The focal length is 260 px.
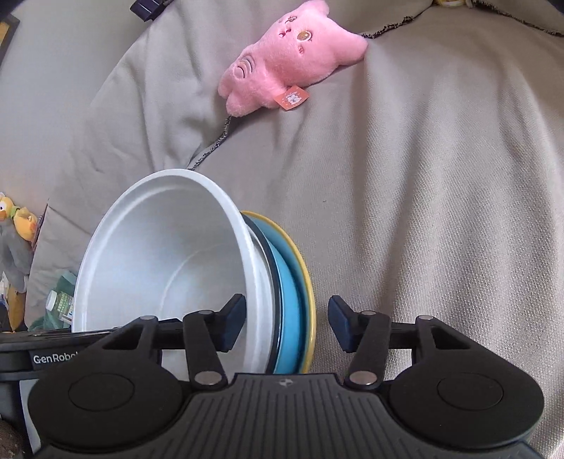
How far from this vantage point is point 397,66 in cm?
23.8

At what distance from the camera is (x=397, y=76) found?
0.23m

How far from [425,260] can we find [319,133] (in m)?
0.18

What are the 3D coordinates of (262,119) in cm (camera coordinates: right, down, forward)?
(-3.6, -18.5, 37.7)

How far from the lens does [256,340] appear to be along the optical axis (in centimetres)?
7.8

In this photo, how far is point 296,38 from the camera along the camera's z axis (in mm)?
289

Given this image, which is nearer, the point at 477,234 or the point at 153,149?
the point at 477,234

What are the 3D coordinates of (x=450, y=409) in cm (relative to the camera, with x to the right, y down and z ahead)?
(3.6, 3.7, 4.0)

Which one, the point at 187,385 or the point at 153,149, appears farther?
the point at 153,149

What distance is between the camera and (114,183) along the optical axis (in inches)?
20.00

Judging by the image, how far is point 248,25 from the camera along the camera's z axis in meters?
0.34

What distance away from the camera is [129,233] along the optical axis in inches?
5.42

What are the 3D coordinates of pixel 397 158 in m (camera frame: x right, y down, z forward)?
(0.086, -0.062, 0.184)

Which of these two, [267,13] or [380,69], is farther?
[267,13]

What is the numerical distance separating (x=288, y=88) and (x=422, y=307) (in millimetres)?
351

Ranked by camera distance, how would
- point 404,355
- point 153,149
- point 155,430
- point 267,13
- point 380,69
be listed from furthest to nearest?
point 153,149 → point 267,13 → point 380,69 → point 404,355 → point 155,430

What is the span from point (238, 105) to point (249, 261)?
1.215 feet

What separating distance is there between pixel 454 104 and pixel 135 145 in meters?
0.55

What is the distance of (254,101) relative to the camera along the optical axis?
36.5 centimetres

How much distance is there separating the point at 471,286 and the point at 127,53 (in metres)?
0.60

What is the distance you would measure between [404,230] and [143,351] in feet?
0.52

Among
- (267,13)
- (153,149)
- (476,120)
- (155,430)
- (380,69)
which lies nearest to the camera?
(155,430)

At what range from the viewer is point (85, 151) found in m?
0.44
